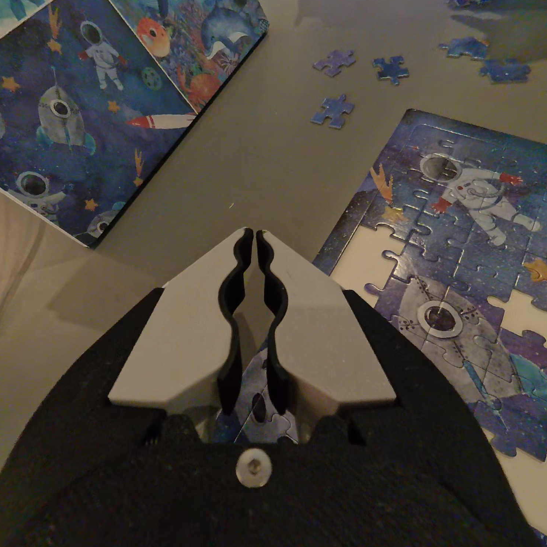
Pixel column 207, row 153 is farther from the camera than pixel column 81, row 411 by 18.2 cm.
Along the camera's viewing axis, pixel column 467, row 197 is 20.7 cm out.
In this image, the depth of pixel column 400, row 532 is roughly 4.5 cm.
Pixel column 157, row 289 has a depth from the camera of 9.4 cm.
Along the camera's viewing axis, pixel column 436, row 376 is 7.3 cm out.
From the lens, pixel column 461, row 137 is about 23.0 cm away.
Taking depth into account, pixel column 81, row 411 and pixel column 436, row 376 are 7.9 cm apart.
